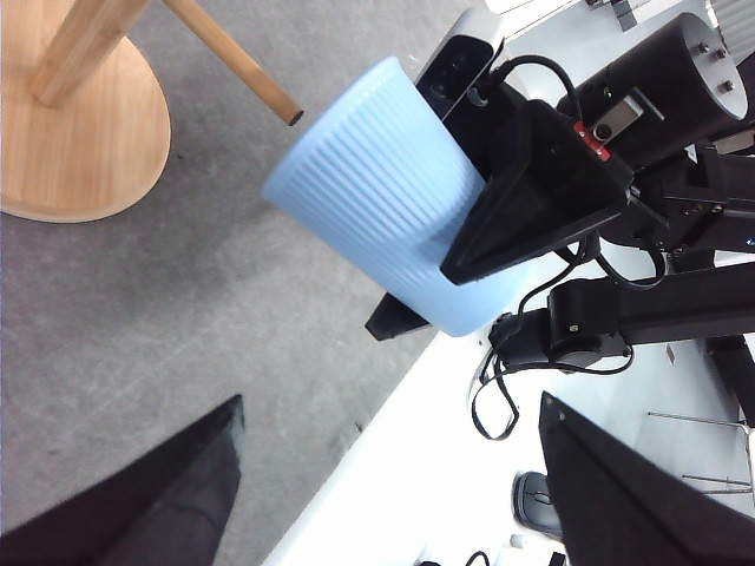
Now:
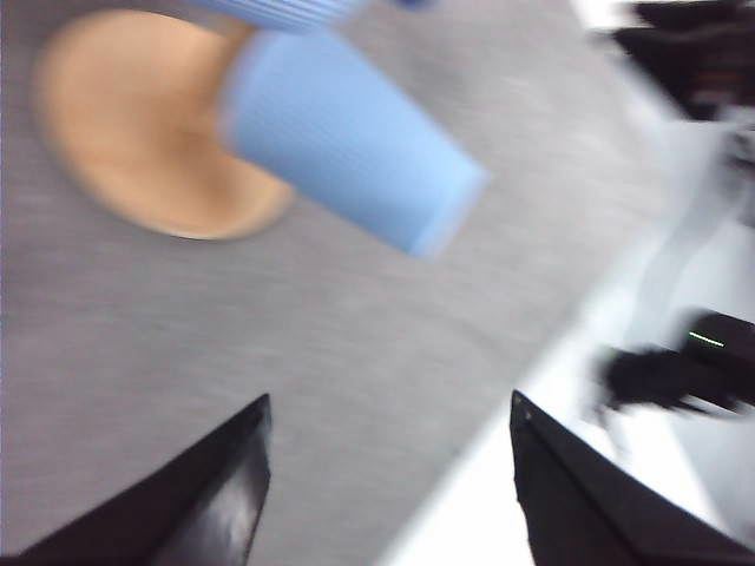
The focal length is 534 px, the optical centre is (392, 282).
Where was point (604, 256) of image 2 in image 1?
hidden
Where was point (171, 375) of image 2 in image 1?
[41, 373]
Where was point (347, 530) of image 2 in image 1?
[252, 516]
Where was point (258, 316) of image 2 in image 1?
[140, 303]
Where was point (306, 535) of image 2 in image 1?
hidden
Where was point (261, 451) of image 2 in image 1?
on the gripper
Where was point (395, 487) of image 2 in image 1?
[302, 468]
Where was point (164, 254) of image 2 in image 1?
[23, 240]
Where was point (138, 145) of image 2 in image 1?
out of view
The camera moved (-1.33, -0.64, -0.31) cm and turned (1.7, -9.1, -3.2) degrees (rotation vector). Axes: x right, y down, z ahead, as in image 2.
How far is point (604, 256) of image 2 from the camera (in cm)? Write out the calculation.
Same point in image 1: hidden, so can't triangulate
Depth ≈ 65.6 cm
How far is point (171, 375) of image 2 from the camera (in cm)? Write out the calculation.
Same point in image 1: (41, 373)
Lens distortion: small
With the camera's turn undone = (41, 373) rotated by (-1.7, 9.1, 3.2) degrees = (146, 365)
Parallax in x = 146 - 171 = -25 px
Pixels from centre = 146 - 392 = -246 px
Depth = (focal length · move right - pixels from centre · move ahead) / parallax = (534 · (-1.33) - (-246) · (-0.31)) / (-25) = (-710.22 - 76.26) / (-25) = -786.48 / (-25) = 31.5 cm
